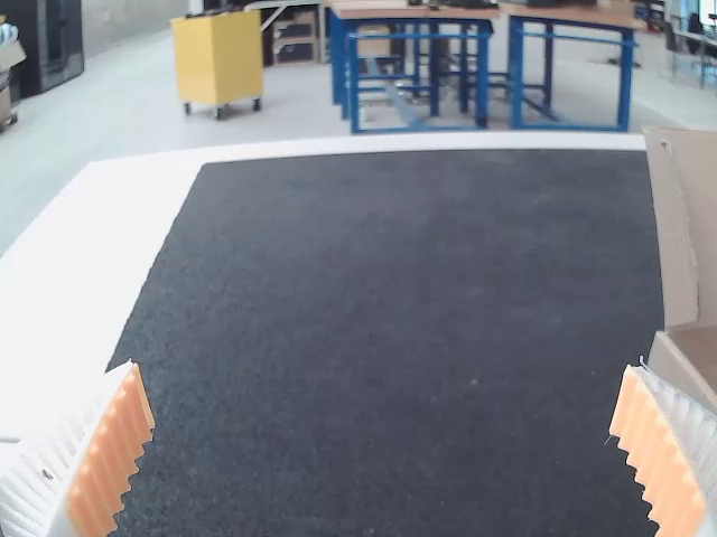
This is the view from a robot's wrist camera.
the spot at pixel (16, 151) depth: 4.13 m.
depth at the box at (686, 239): 0.29 m.
measured depth of the spot at pixel (73, 125): 4.71 m.
the spot at pixel (130, 110) depth: 5.02 m.
deeper object, the spot at pixel (639, 319) vs the spot at pixel (42, 69): The spot at pixel (42, 69).
the spot at pixel (700, 102) or the spot at pixel (225, 305) in front: The spot at pixel (225, 305).
